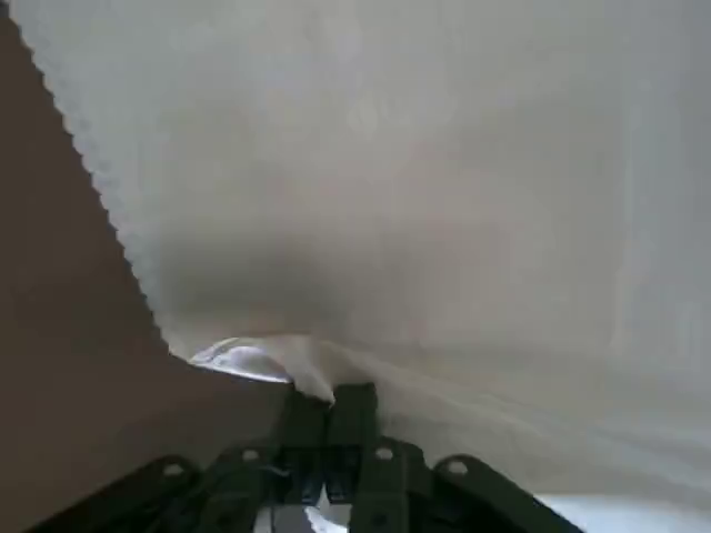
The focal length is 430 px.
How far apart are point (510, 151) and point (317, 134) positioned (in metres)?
0.071

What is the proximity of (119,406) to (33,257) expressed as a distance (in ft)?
0.198

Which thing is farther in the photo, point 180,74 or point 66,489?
point 66,489

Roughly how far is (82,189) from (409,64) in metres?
0.118

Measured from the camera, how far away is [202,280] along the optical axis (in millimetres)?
154

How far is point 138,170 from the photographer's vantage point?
0.466 ft

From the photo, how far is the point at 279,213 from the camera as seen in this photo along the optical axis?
15.3 cm

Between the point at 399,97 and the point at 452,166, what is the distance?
31mm

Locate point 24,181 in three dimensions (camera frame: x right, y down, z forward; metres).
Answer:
(-0.107, -0.029, 0.137)

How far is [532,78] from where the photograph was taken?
0.506 feet

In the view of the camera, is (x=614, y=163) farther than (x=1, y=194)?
Yes

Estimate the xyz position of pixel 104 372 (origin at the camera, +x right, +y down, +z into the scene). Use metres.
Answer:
(-0.091, 0.037, 0.153)

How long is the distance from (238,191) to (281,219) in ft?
0.058

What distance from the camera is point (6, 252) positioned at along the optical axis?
14.0cm

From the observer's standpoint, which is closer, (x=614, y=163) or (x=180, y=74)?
(x=180, y=74)

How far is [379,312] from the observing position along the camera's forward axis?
0.170m

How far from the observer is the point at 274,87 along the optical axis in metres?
0.144

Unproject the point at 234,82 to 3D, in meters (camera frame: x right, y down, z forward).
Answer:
(-0.041, -0.062, 0.141)

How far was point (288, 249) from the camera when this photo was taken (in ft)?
0.519

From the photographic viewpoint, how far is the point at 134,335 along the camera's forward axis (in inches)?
6.02

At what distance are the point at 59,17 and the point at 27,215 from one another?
6.2 cm
